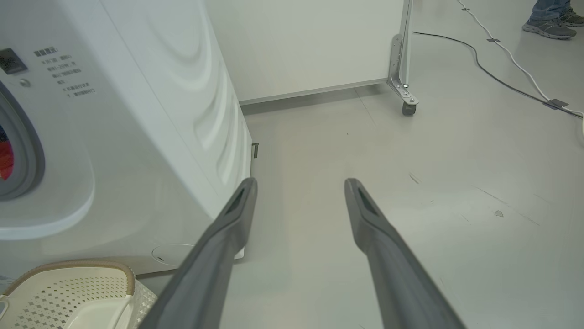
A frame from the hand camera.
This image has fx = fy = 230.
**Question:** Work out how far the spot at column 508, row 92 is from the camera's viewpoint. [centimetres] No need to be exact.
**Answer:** 85cm

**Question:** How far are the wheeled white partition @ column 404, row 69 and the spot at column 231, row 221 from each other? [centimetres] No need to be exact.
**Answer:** 100cm

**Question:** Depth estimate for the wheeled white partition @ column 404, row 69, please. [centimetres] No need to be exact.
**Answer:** 86cm

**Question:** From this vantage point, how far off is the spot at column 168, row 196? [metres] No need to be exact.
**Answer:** 0.33m

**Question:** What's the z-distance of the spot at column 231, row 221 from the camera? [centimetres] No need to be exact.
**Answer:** 8cm

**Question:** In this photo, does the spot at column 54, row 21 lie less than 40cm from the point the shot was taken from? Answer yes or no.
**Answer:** yes

